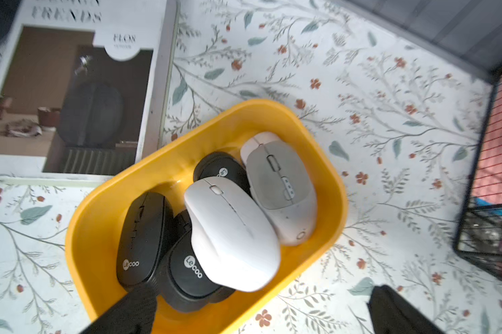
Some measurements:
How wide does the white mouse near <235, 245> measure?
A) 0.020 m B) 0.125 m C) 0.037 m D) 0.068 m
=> D
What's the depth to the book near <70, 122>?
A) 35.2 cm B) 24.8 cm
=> B
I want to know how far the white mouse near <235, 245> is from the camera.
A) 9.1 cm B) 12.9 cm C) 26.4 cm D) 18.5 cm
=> D
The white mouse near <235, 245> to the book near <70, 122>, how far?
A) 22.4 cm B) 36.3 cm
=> A
